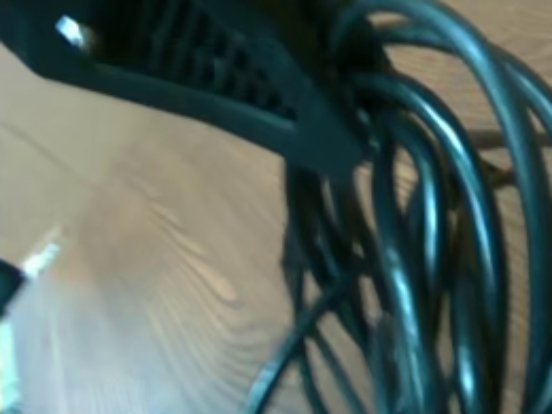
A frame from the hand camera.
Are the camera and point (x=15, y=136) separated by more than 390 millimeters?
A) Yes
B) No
A) Yes
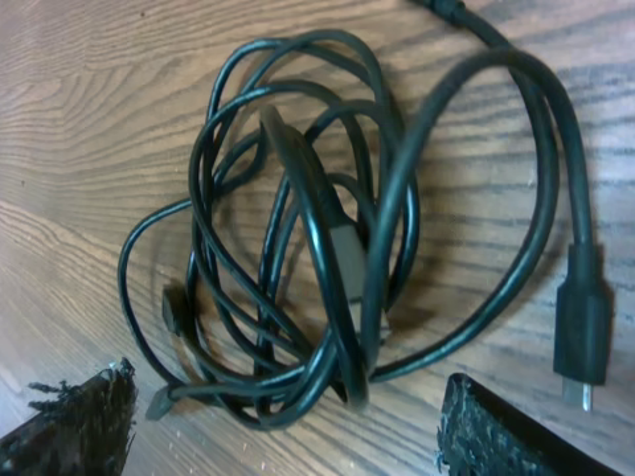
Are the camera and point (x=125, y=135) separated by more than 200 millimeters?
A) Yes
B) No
A) Yes
